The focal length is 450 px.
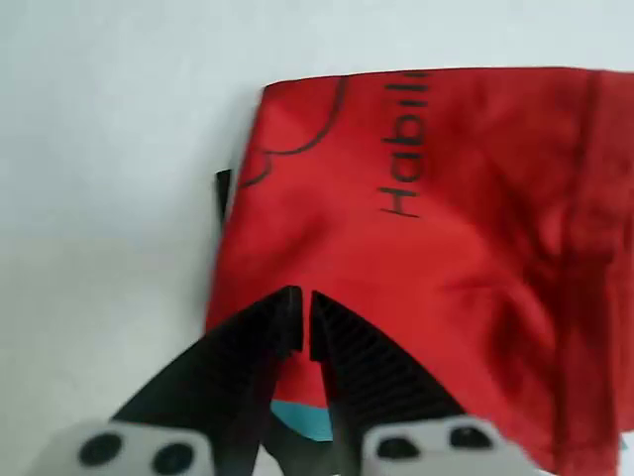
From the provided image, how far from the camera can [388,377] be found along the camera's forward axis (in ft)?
0.318

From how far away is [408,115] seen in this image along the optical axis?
20.3 centimetres

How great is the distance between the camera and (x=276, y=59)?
0.829 ft

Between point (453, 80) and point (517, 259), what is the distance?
3.41 inches

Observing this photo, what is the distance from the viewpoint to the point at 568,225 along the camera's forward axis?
0.658ft

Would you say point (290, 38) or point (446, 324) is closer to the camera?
point (446, 324)

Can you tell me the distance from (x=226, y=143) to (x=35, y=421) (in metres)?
0.169

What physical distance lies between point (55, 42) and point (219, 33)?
92 millimetres

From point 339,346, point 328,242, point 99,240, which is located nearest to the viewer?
point 339,346

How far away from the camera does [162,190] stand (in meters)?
0.239

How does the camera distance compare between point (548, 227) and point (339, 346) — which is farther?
point (548, 227)

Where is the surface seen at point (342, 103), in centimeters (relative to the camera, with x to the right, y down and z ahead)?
(0.7, -6.2, 20.4)

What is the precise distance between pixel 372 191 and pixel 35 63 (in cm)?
20.4

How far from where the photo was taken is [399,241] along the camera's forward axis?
0.199 metres

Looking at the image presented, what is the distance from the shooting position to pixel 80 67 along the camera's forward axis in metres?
0.249

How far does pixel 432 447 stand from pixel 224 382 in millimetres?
44

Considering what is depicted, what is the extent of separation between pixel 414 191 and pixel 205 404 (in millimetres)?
143

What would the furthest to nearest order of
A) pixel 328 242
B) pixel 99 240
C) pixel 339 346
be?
pixel 99 240
pixel 328 242
pixel 339 346

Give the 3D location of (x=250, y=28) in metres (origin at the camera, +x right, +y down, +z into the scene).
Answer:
(-0.044, -0.120, 0.255)

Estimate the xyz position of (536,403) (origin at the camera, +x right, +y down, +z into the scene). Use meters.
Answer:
(0.088, 0.069, 0.189)

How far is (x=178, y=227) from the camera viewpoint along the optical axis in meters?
0.236

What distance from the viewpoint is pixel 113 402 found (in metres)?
0.222
